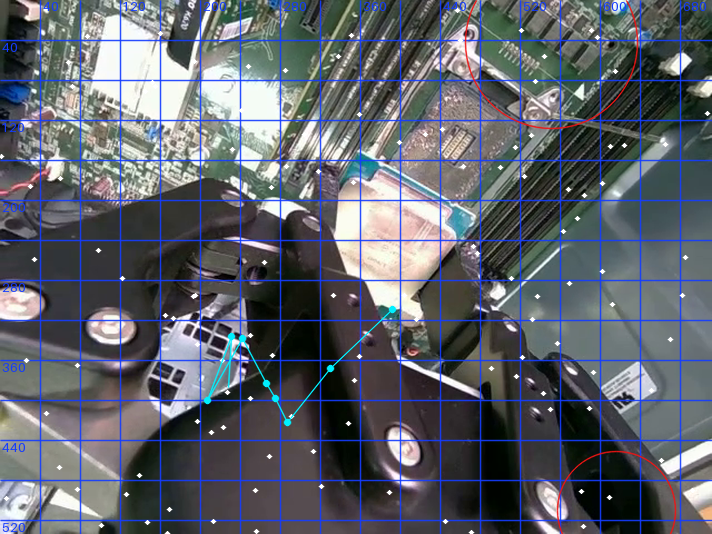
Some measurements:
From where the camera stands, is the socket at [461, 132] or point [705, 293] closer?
point [705, 293]
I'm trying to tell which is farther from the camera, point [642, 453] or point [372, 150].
point [372, 150]
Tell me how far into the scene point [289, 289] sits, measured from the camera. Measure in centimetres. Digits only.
9.7
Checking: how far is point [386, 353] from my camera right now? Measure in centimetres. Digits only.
7.8
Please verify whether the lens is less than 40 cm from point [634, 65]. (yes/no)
Yes.
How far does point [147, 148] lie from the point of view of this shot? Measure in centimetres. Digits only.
25.3
